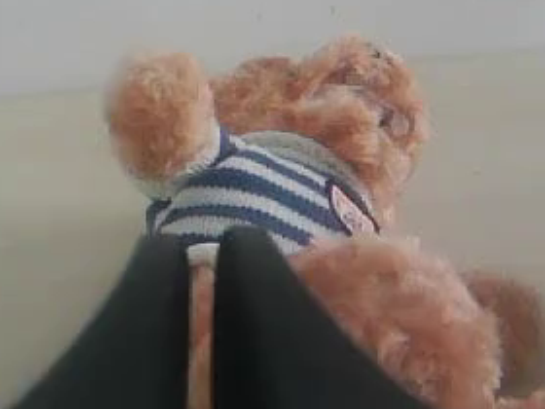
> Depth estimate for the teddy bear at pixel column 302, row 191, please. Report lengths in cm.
37.9 cm
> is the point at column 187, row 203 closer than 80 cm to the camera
yes
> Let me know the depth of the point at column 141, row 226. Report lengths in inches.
21.4 in
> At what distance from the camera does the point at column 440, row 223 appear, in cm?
54.2 cm
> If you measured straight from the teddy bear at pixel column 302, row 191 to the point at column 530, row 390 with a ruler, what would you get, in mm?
133 mm
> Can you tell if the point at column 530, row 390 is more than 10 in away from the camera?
yes
